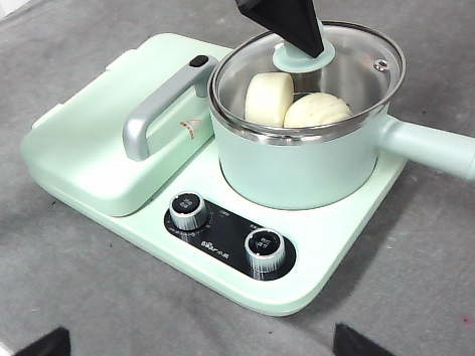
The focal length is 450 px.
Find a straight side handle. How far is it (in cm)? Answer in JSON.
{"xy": [435, 147], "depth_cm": 35.3}
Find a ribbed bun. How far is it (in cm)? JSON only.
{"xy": [319, 110], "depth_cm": 39.0}
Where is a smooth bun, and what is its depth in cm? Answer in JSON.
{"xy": [269, 98], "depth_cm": 41.3}
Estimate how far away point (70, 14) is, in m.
0.869
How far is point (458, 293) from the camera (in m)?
0.401
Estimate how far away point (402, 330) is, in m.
0.389
